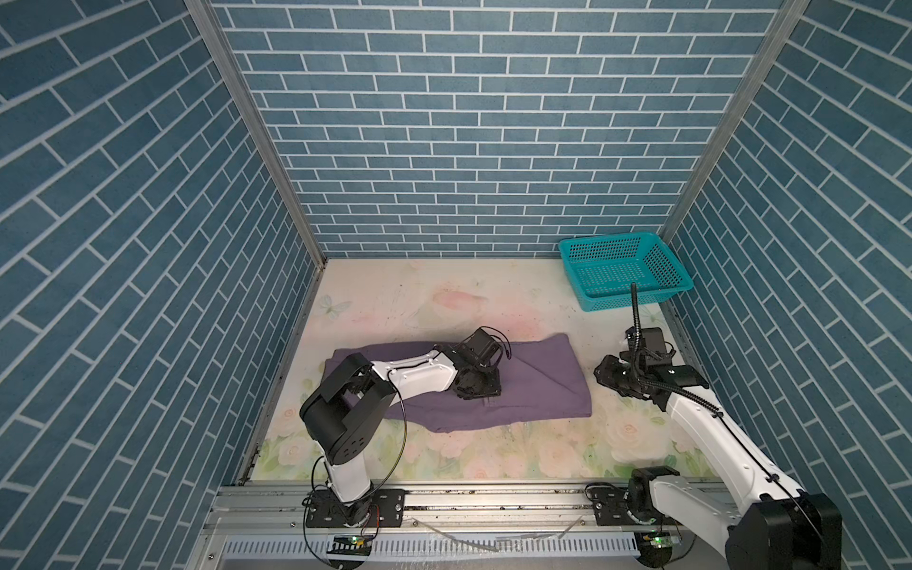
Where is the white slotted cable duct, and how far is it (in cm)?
(507, 545), 71.5 cm
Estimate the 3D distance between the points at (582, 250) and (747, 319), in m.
0.492
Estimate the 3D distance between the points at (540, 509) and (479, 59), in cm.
101.0
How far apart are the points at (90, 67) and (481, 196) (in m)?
0.808
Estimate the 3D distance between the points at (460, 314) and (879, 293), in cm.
88.1
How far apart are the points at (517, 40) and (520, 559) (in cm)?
108.1
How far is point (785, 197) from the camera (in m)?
0.741
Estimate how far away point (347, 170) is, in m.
1.000
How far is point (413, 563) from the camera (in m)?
0.692
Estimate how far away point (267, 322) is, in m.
0.965
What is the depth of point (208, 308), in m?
0.738
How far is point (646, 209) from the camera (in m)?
1.116
